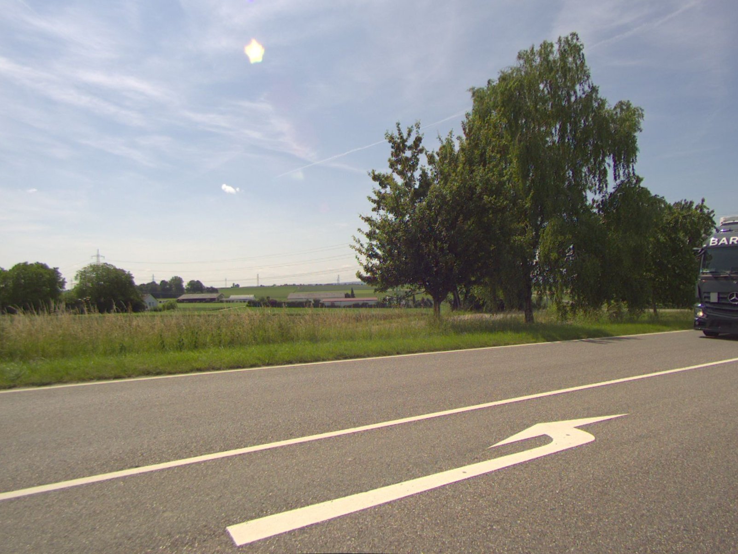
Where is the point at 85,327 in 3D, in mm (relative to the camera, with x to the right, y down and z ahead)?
(-5870, 991, 9146)

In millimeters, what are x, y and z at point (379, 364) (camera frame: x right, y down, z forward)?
(187, 1568, 8456)

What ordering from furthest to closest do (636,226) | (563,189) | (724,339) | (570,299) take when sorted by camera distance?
(563,189) → (636,226) → (570,299) → (724,339)

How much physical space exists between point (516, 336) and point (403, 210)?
569 centimetres

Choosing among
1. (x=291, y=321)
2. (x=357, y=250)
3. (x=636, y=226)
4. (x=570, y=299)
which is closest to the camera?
(x=291, y=321)

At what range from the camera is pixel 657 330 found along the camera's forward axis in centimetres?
1581

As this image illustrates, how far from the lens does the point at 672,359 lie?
9474 millimetres

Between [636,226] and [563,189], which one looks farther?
[563,189]

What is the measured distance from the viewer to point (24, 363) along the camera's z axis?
23.3ft

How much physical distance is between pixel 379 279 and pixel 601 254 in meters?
12.5

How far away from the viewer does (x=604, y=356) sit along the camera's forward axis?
9905 millimetres

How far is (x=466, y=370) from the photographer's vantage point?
7.96 metres

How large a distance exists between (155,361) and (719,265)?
18.3 metres

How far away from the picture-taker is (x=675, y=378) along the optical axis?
7539mm

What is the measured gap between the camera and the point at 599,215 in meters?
25.2

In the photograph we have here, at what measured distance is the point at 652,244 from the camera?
27.0 m

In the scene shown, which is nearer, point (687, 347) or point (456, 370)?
point (456, 370)

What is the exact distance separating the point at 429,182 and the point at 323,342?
337 inches

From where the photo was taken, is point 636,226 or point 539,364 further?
point 636,226

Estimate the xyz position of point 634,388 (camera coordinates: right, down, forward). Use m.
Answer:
(3.87, 1.57, 6.79)

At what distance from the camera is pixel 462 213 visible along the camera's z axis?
1679cm

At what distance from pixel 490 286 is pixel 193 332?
1825cm

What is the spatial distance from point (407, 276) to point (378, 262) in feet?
11.8
